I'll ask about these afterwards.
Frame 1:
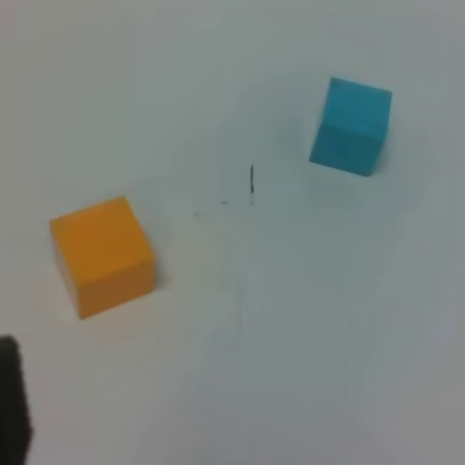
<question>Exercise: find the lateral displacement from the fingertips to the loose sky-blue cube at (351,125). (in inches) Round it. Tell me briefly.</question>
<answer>I'd say 2 in right.</answer>
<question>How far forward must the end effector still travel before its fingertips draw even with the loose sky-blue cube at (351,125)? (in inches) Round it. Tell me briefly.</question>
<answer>12 in.</answer>
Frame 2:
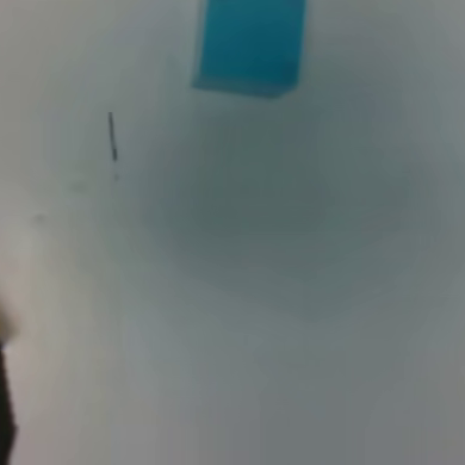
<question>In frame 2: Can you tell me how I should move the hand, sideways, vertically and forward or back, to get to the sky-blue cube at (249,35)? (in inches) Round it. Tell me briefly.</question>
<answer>Shift 0 in left, 1 in up and 7 in forward.</answer>
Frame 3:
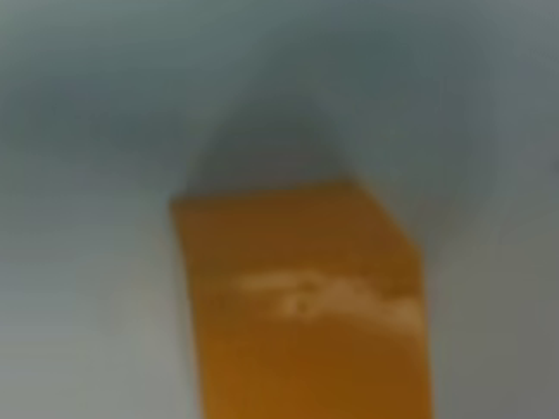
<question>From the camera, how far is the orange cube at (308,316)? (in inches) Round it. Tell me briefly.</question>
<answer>The orange cube at (308,316) sits about 7 in away.</answer>
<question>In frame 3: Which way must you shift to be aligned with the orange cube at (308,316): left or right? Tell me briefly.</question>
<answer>Easy: right.</answer>
